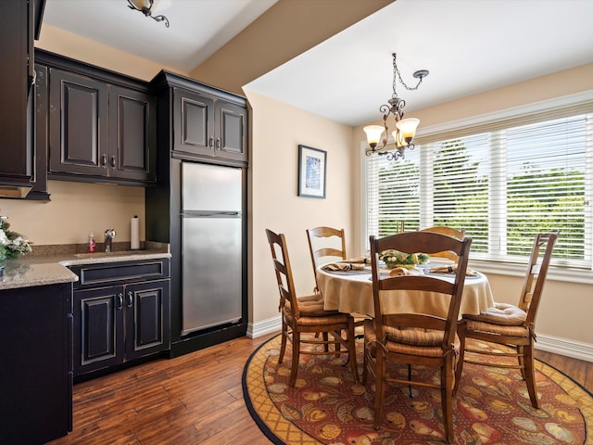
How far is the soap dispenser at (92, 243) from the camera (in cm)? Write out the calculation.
Opposite edges: (92, 232), (91, 253)
Physical size ≈ 19.5 cm
Size in pixels = √((92 − 91)² + (253 − 232)²) = 21 px
Focal length ≈ 290 px
Distance from the camera = focal length × physical size ÷ size in pixels = 290 × 19.5 ÷ 21 = 269.3 cm
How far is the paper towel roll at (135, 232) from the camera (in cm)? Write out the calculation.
Opposite edges: (134, 215), (135, 250)
Physical size ≈ 34.8 cm
Size in pixels = √((135 − 134)² + (250 − 215)²) = 35 px
Distance from the camera = focal length × physical size ÷ size in pixels = 290 × 34.8 ÷ 35 = 288.3 cm
